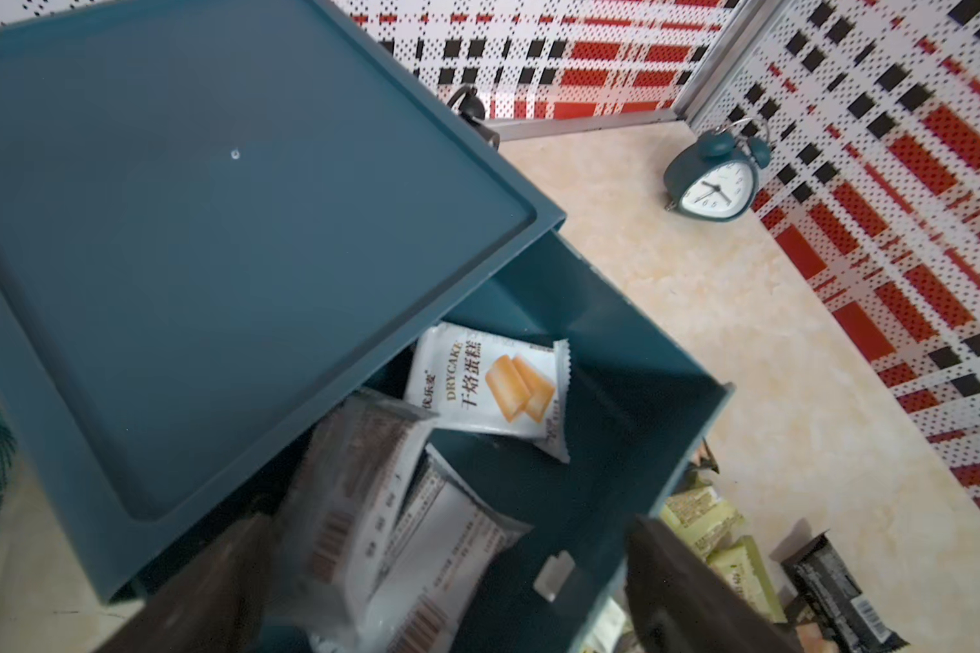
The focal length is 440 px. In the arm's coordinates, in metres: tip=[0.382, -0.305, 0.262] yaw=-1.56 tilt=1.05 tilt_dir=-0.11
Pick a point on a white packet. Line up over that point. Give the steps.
White packet: pixel (495, 382)
Going straight down, the gripper lands at: (401, 562)
Offset right in the picture ≈ 0.041 m
Offset up in the picture ≈ 0.069 m
Picture right, in the arm's axes = (cos(yaw), sin(yaw)) = (cos(-1.56), sin(-1.56)) = (0.011, -1.000)
Picture up, in the arm's axes = (-sin(yaw), cos(yaw)) = (1.000, 0.011)
Move = offset right × picture right + offset up × picture up = 0.041 × (0.011, -1.000) + 0.069 × (1.000, 0.011) = (0.069, -0.040) m
Goal = tip + move = (0.382, -0.305) + (0.069, -0.040) = (0.451, -0.345) m
Length of the move = √(0.069² + (-0.040)²) = 0.080 m
Lined up already (within 0.02 m)? 0.080 ≥ 0.02, so no
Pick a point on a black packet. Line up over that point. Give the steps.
Black packet: pixel (818, 573)
Going straight down, the gripper lands at: (401, 562)
Offset right in the picture ≈ 0.352 m
Offset up in the picture ≈ 0.002 m
Picture right, in the arm's axes = (cos(yaw), sin(yaw)) = (cos(-1.56), sin(-1.56)) = (0.011, -1.000)
Picture up, in the arm's axes = (-sin(yaw), cos(yaw)) = (1.000, 0.011)
Move = offset right × picture right + offset up × picture up = 0.352 × (0.011, -1.000) + 0.002 × (1.000, 0.011) = (0.006, -0.352) m
Goal = tip + move = (0.382, -0.305) + (0.006, -0.352) = (0.388, -0.657) m
Length of the move = √(0.006² + (-0.352)²) = 0.352 m
Lined up already (within 0.02 m)? 0.352 ≥ 0.02, so no
